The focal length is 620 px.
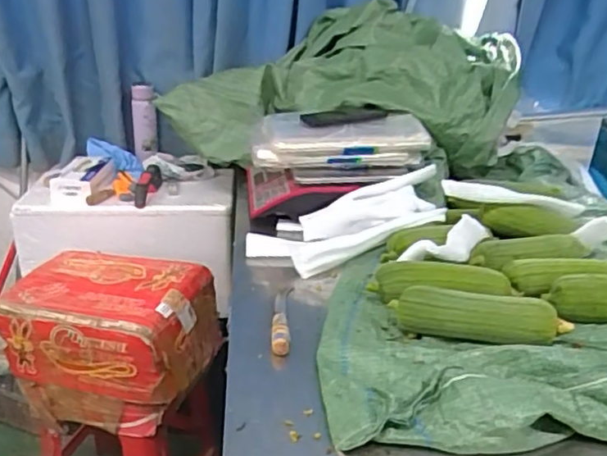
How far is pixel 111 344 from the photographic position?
1.136 meters

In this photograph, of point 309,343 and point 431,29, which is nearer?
point 309,343

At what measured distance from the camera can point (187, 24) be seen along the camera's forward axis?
1512 mm

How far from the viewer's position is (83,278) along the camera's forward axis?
129.3 cm

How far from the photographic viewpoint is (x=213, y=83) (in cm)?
150.3

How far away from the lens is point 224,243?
1.483 metres

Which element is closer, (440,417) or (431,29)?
(440,417)

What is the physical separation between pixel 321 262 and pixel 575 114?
118.8 cm

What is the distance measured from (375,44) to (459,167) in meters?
0.364

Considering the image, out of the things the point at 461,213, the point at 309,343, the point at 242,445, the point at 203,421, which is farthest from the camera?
the point at 203,421

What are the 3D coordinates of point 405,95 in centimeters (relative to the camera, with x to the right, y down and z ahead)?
(20.1, -26.5, 134.0)

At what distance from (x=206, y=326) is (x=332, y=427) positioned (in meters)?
0.710

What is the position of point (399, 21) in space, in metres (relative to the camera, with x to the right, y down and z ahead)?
(0.207, -0.461, 1.504)

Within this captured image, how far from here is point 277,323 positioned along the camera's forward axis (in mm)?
857

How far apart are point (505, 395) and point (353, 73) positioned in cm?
89.6

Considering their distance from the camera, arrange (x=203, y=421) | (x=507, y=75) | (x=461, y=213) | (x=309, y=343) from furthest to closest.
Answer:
(x=203, y=421)
(x=507, y=75)
(x=461, y=213)
(x=309, y=343)

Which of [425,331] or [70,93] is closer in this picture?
[425,331]

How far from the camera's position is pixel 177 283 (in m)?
1.305

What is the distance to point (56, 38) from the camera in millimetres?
1515

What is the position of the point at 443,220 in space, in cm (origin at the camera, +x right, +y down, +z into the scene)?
(22.9, -0.9, 108.2)

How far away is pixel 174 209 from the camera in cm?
151.5

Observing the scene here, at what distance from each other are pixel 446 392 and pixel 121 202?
102.1 cm

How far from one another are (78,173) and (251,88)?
0.483 metres
